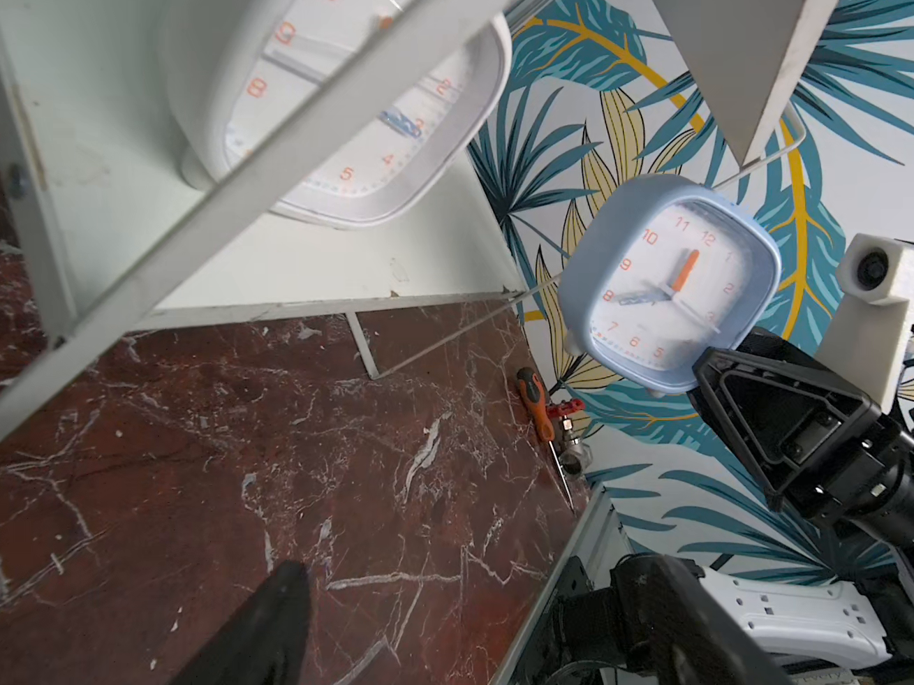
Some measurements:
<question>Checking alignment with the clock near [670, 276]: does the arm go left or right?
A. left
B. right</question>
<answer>B. right</answer>
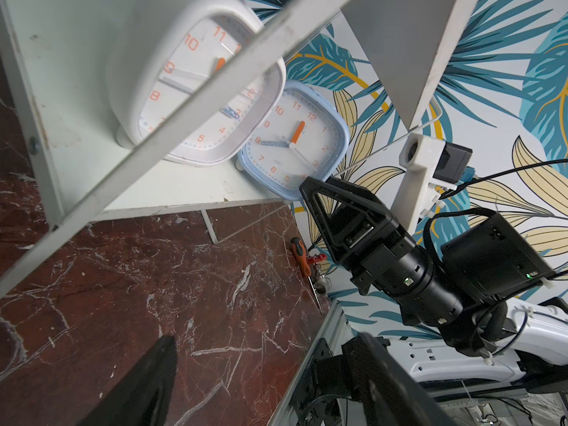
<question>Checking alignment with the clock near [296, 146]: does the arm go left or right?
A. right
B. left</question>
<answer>A. right</answer>
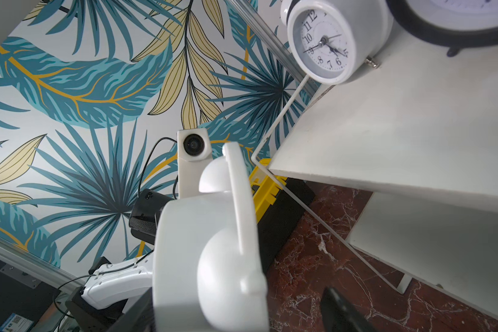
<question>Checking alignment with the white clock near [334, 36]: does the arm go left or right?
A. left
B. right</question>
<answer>B. right</answer>
